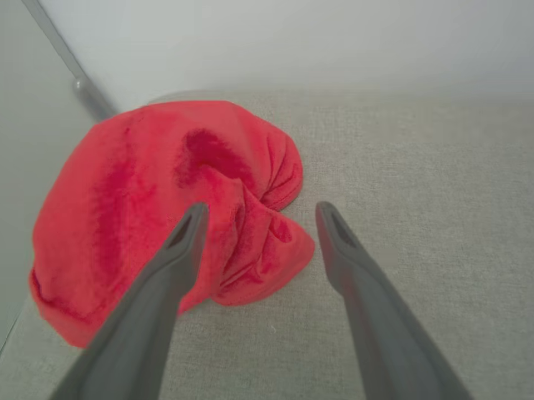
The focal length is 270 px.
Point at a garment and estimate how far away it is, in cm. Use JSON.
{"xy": [139, 195], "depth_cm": 15.4}
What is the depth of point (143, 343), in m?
0.057
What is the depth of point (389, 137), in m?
0.276
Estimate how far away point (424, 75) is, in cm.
47.0
